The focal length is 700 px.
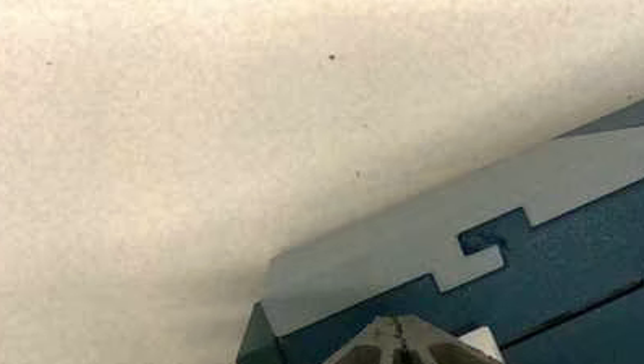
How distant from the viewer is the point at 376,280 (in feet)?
0.50

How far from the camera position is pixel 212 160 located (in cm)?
24.0

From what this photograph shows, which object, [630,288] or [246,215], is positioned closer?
[630,288]

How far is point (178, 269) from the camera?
0.24 meters

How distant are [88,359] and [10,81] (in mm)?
96

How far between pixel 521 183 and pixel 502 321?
32mm

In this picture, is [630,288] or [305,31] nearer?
[630,288]

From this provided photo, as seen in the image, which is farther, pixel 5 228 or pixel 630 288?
pixel 5 228

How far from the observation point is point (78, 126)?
0.782 ft

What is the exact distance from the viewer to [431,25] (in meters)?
0.24

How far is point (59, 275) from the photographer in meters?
0.24

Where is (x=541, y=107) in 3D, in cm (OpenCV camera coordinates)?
(7.7, -2.6, 24.5)

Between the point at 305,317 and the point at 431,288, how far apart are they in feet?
0.09

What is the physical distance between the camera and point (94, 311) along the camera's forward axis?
0.24 m

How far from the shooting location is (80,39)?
9.39 inches

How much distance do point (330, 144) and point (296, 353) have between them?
10.3 cm

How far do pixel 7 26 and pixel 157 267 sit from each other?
0.09 metres

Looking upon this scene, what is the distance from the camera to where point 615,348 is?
0.511 ft

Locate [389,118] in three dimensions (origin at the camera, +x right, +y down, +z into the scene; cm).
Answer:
(2.3, -2.1, 24.3)

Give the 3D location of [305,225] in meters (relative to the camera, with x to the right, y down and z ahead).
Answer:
(-0.006, 0.015, 0.241)

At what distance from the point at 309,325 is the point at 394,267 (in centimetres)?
2.2
